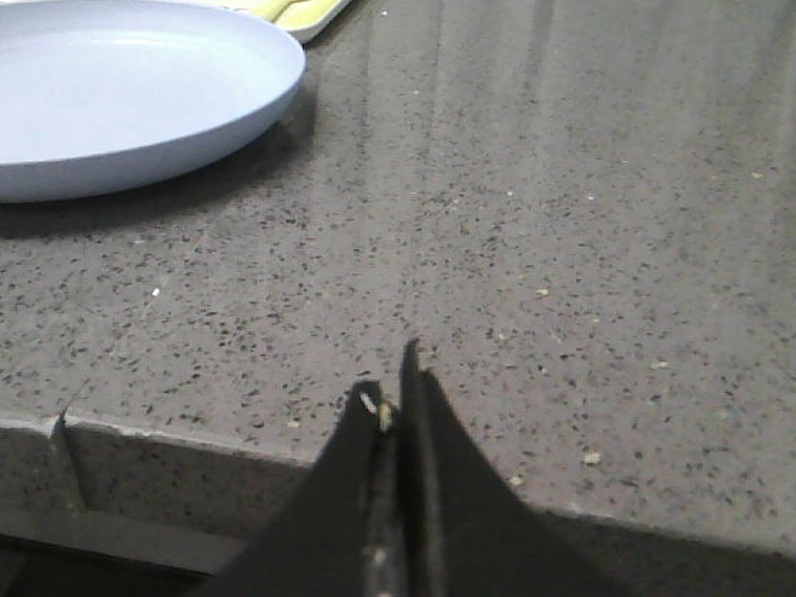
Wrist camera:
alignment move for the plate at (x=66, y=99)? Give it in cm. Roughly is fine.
In the wrist camera view, aligning the jaws with the plate at (x=66, y=99) takes a move of 17 centimetres left and 1 centimetre up.
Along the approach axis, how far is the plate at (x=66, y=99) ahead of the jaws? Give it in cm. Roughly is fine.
Only counting the approach direction, the plate at (x=66, y=99) is forward of the fingertip plane by 27 centimetres.
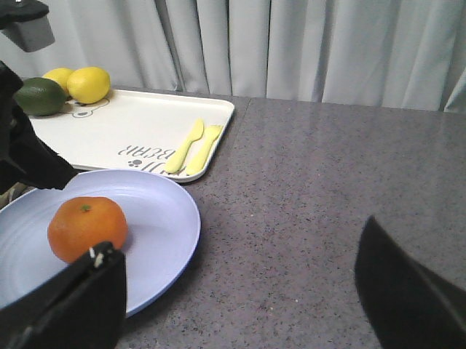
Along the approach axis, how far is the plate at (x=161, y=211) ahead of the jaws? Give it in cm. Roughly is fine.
Only counting the approach direction, the plate at (x=161, y=211) is forward of the fingertip plane by 28 centimetres.
